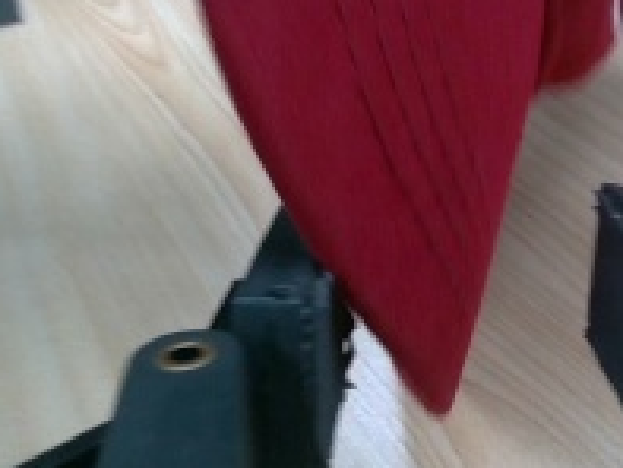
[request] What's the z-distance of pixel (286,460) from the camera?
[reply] 8 centimeters
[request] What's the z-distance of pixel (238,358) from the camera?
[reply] 7 centimeters
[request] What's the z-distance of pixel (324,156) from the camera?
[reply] 8 centimeters
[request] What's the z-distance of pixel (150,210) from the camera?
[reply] 27 centimeters
